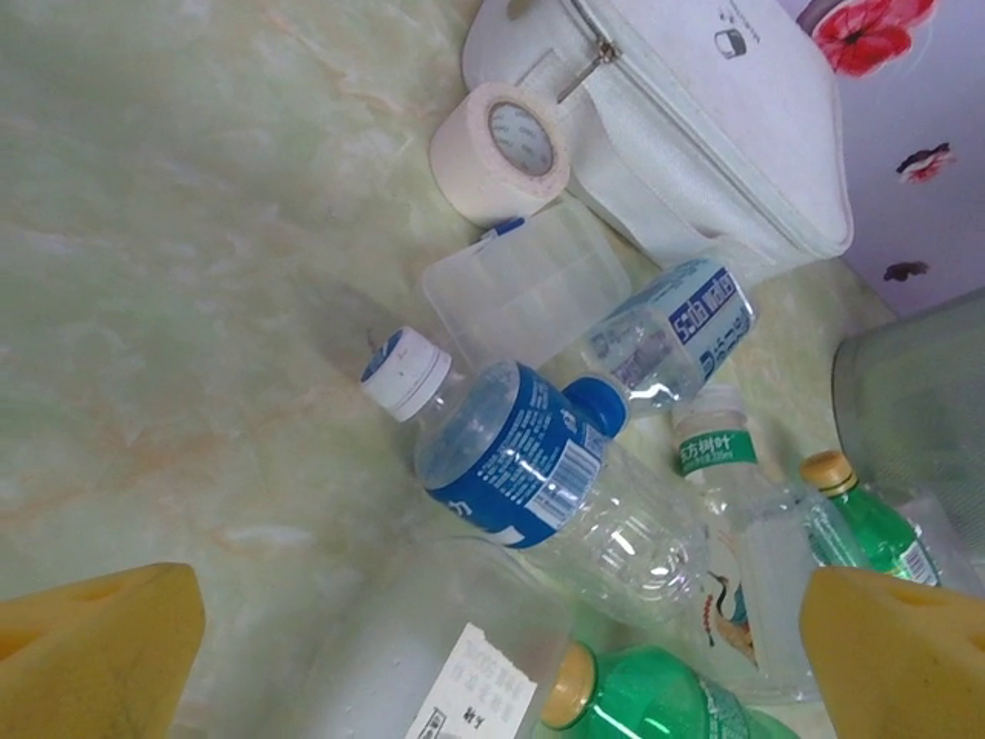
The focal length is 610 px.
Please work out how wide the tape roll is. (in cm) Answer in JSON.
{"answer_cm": 7.2}
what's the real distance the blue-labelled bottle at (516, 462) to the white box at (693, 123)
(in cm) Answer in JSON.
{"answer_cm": 20.9}
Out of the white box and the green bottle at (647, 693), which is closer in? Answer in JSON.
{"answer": "green bottle"}
